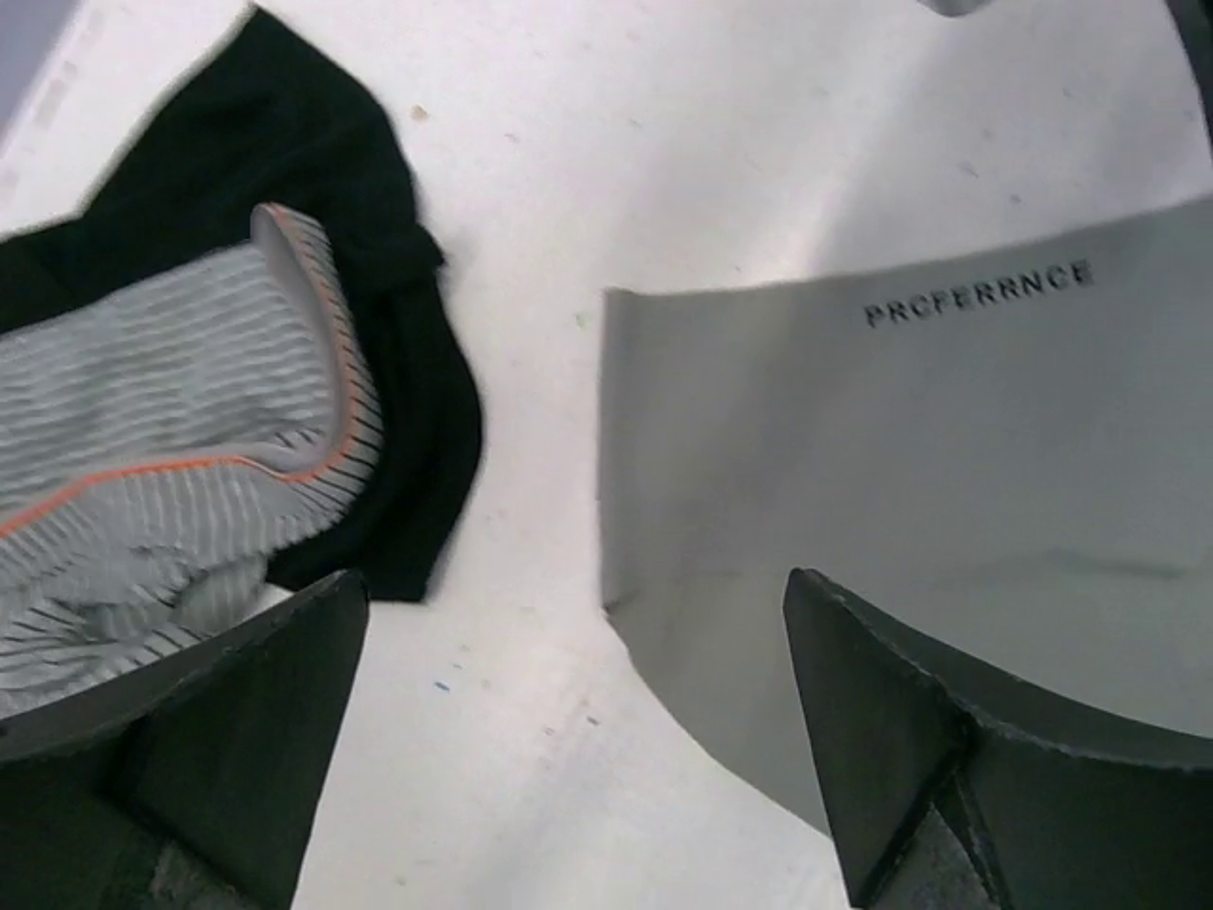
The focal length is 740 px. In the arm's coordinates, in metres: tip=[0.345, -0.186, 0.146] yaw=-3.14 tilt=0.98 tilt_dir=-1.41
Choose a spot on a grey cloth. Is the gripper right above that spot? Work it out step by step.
Grey cloth: pixel (971, 436)
Spot straight below the gripper: (674, 567)
Offset right in the image ≈ 0.110 m
Offset up in the image ≈ 0.047 m
Image right, in the arm's axes = (cos(yaw), sin(yaw)) = (cos(-3.14), sin(-3.14)) = (-1.000, -0.002)
Image up, in the arm's axes = (-sin(yaw), cos(yaw)) = (0.002, -1.000)
Move = offset right × image right + offset up × image up = 0.110 × (-1.000, -0.002) + 0.047 × (0.002, -1.000) = (-0.110, -0.047) m
Target = tip + move = (0.345, -0.186) + (-0.110, -0.047) = (0.235, -0.233) m
Length of the move = √((-0.110)² + (-0.047)²) = 0.120 m
Lined up (within 0.02 m)? 0.120 ≥ 0.02, so no
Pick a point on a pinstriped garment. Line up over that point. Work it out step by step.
Pinstriped garment: pixel (192, 418)
Spot straight below the gripper: (674, 567)
Offset right in the image ≈ -0.183 m
Offset up in the image ≈ 0.056 m
Image right, in the arm's axes = (cos(yaw), sin(yaw)) = (cos(-3.14), sin(-3.14)) = (-1.000, -0.002)
Image up, in the arm's axes = (-sin(yaw), cos(yaw)) = (0.002, -1.000)
Move = offset right × image right + offset up × image up = -0.183 × (-1.000, -0.002) + 0.056 × (0.002, -1.000) = (0.183, -0.056) m
Target = tip + move = (0.345, -0.186) + (0.183, -0.056) = (0.528, -0.242) m
Length of the move = √(0.183² + (-0.056)²) = 0.191 m
Lined up already (within 0.02 m)? 0.191 ≥ 0.02, so no
